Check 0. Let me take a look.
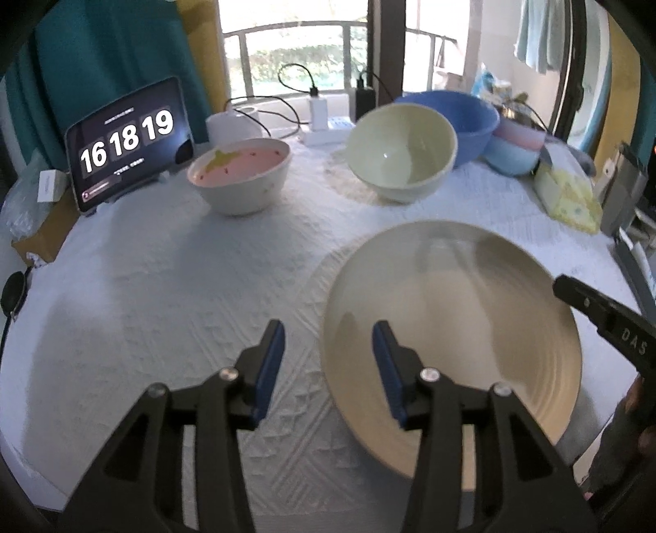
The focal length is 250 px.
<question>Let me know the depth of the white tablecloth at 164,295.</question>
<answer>In this image, the depth of the white tablecloth at 164,295 is roughly 19.4 centimetres.</answer>
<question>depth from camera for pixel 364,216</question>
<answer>The depth at pixel 364,216 is 25.8 centimetres.</answer>
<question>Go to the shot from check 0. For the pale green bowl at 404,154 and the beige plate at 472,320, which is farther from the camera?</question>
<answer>Of the pale green bowl at 404,154 and the beige plate at 472,320, the more distant from the viewpoint is the pale green bowl.</answer>
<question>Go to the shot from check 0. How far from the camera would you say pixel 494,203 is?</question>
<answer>Seen from the camera, pixel 494,203 lies at a depth of 27.2 centimetres.</answer>
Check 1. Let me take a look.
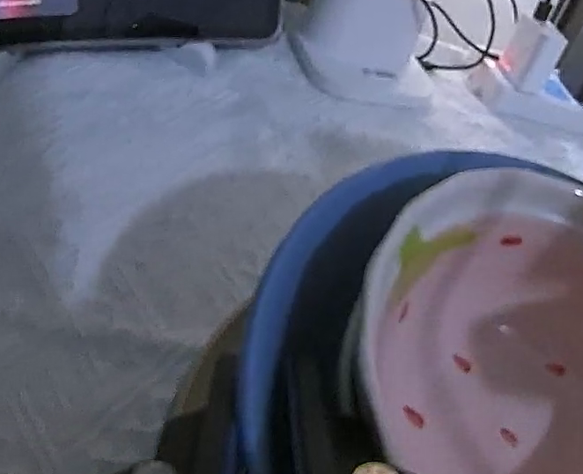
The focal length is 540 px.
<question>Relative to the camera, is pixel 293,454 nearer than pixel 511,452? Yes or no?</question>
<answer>yes</answer>
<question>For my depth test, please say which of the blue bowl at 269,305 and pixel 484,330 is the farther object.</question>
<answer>Of the two, the blue bowl at 269,305 and pixel 484,330, the farther is pixel 484,330.</answer>
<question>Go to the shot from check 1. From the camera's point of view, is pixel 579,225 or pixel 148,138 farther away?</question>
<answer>Of pixel 148,138 and pixel 579,225, the one farther from the camera is pixel 148,138.</answer>
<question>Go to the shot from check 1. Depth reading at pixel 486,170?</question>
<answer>In camera coordinates, pixel 486,170 has a depth of 14.1 centimetres.</answer>
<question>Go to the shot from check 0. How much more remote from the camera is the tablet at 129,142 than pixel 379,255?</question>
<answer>The distance from the camera to the tablet at 129,142 minus the distance to pixel 379,255 comes out to 11.9 centimetres.</answer>
